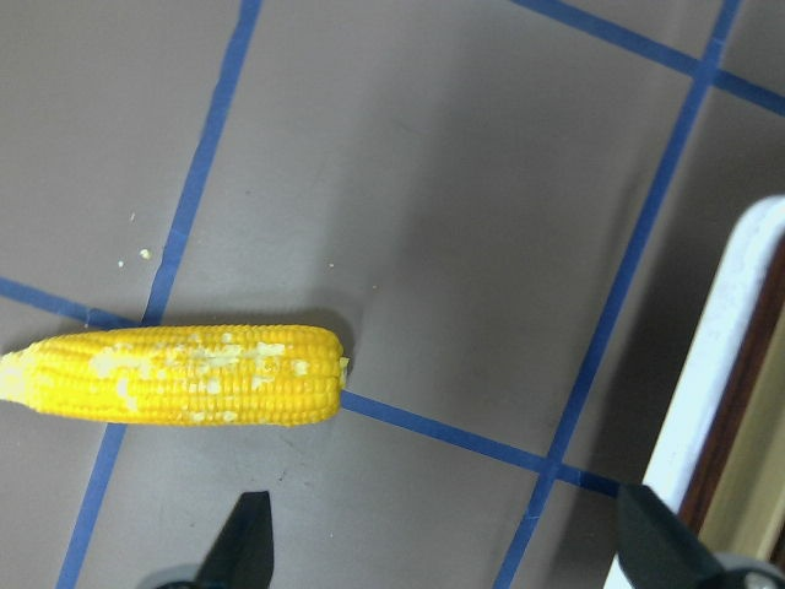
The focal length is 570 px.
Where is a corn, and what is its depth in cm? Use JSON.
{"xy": [185, 374], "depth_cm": 26.8}
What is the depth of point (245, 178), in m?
0.30
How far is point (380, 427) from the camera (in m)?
0.33
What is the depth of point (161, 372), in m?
0.27
